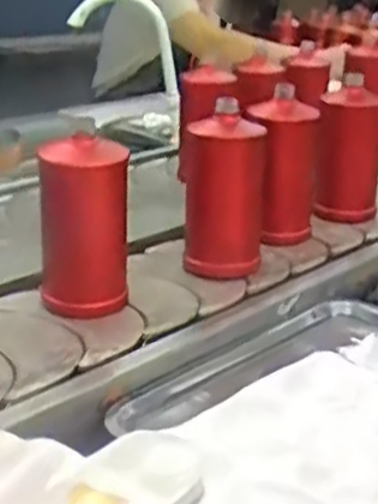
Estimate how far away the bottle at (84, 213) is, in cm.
79.5
